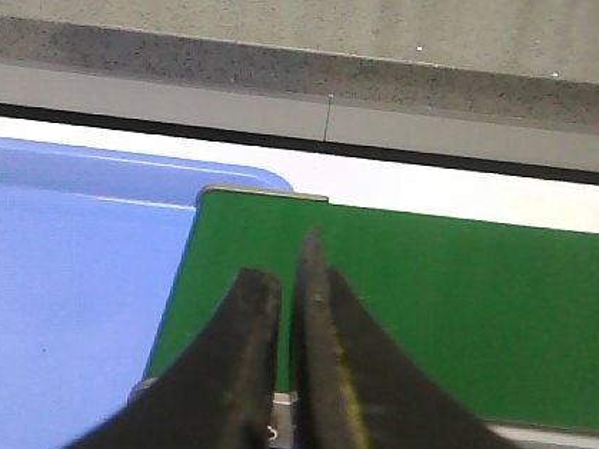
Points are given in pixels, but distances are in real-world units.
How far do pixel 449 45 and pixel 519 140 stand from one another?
102 millimetres

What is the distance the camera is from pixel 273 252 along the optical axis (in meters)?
0.39

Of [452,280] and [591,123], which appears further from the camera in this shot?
[591,123]

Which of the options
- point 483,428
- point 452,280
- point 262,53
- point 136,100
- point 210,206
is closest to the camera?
point 483,428

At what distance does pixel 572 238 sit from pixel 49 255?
1.080 feet

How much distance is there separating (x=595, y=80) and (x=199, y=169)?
1.079ft

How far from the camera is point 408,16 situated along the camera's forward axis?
0.65m

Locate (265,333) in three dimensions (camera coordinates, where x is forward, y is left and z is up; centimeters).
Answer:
(9.4, 0.5, -1.4)

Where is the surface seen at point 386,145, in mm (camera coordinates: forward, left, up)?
(608, -76, 69)

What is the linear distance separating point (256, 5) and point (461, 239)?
0.34 metres

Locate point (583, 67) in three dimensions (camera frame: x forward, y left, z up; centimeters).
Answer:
(59.3, -24.2, 13.3)

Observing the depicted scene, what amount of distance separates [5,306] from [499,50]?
438 millimetres

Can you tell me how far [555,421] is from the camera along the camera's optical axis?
313mm

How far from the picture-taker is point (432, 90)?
571mm

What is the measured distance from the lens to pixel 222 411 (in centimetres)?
7.4

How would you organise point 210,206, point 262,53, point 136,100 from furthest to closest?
point 136,100 → point 262,53 → point 210,206

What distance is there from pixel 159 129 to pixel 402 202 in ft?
0.73

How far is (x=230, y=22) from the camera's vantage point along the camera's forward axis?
59.0cm

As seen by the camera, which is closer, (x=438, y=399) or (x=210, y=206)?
(x=438, y=399)

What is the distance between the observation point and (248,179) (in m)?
0.51

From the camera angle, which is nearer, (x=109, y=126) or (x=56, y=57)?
(x=56, y=57)

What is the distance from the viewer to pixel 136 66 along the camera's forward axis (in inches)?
22.61

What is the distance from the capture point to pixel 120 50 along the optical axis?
56.7 centimetres
